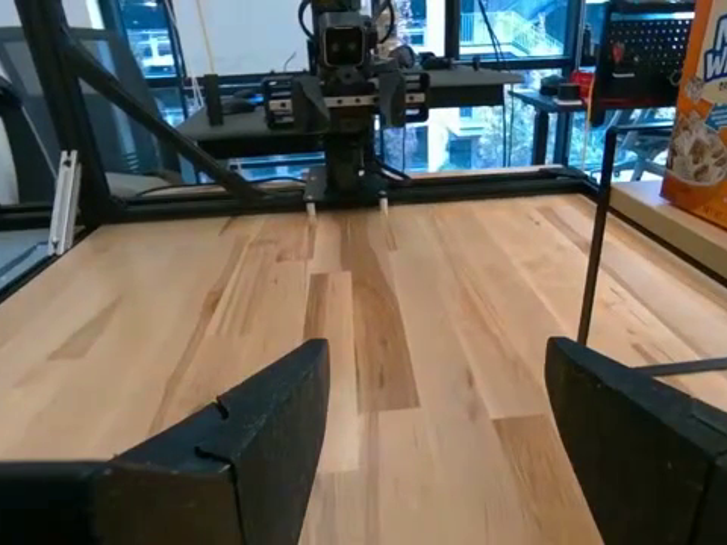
(1) How far away does pixel column 149, row 356 sit from the point where this was shot? Roughly is fine. Reply in plain English.
Solution: In this image, the depth of pixel column 149, row 356 is roughly 42 centimeters.
(2) distance from camera to pixel column 671, row 62? Roughly is fine. Reply in plain English.
Solution: Pixel column 671, row 62 sits 216 centimeters from the camera.
(3) which is nearer, pixel column 350, row 143 or pixel column 397, row 464
Reply in plain English.
Solution: From the camera's viewpoint, the closer of pixel column 350, row 143 and pixel column 397, row 464 is pixel column 397, row 464.
(4) Give me the depth of pixel column 724, row 211. Roughly is fine. Reply in plain English.
Solution: The range from the camera to pixel column 724, row 211 is 21 centimeters.
(5) Find out if pixel column 630, row 29 is farther than 500 centimeters from the camera
Yes or no?
Solution: no
(6) camera to pixel column 332, row 457 distance pls
Roughly is fine. Reply in plain English.
Solution: The estimated depth of pixel column 332, row 457 from the camera is 30 centimeters.
